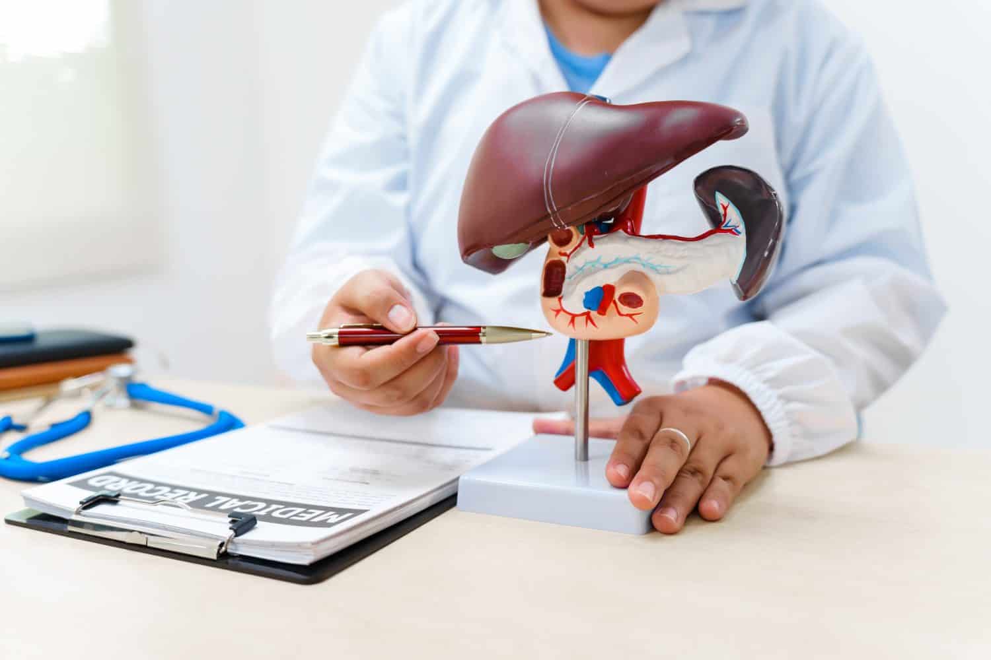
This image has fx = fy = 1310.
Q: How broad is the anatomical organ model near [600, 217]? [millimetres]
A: 163 millimetres.
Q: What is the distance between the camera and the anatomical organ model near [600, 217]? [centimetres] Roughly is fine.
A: 69 centimetres.
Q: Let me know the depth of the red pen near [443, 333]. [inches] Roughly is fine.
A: 29 inches.
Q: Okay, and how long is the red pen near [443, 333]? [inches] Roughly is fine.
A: 5 inches.
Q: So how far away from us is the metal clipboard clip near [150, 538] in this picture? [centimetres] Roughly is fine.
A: 66 centimetres.
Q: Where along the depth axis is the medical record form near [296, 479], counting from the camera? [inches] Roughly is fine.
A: 29 inches.
